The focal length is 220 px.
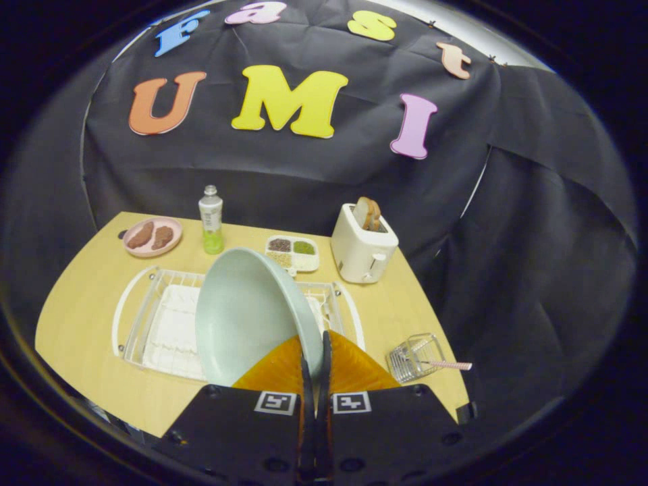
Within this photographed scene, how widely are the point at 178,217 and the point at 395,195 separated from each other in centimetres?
87.5

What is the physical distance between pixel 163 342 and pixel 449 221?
1.187 meters

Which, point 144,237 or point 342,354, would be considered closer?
point 342,354

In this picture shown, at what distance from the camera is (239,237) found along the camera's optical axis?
68.4 centimetres

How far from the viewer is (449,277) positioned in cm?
93.9

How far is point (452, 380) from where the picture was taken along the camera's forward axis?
342 millimetres

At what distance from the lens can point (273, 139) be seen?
2.059 ft

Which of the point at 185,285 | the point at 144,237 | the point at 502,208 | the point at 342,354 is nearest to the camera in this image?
the point at 342,354

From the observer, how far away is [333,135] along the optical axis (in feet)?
2.147

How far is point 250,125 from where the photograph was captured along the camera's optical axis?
1.902ft

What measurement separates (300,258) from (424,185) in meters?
0.625

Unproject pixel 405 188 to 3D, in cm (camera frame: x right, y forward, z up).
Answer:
(33.3, 82.3, 25.7)

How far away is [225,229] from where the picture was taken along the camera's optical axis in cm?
71.0

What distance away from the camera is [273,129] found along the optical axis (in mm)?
605

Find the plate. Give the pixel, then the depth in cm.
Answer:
(245, 316), 20.0 cm

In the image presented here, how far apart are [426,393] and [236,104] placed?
31.92 inches

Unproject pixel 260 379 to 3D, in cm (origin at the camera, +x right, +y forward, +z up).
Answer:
(-3.0, 7.9, -7.3)

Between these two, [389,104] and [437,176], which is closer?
[389,104]
